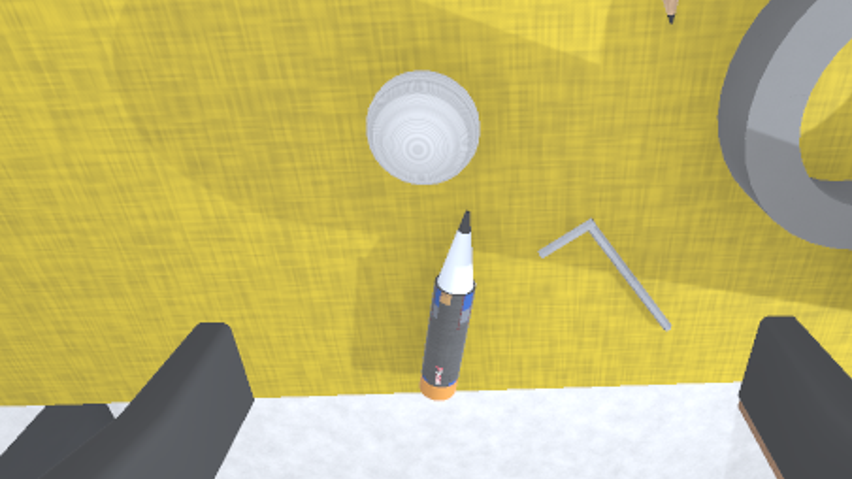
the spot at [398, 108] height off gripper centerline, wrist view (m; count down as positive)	-0.03
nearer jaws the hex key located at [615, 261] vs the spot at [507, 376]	hex key located at [615, 261]
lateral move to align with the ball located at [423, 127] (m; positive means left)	+0.02
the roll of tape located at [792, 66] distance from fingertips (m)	0.14
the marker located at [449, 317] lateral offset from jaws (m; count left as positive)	+0.02
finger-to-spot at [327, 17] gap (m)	0.14
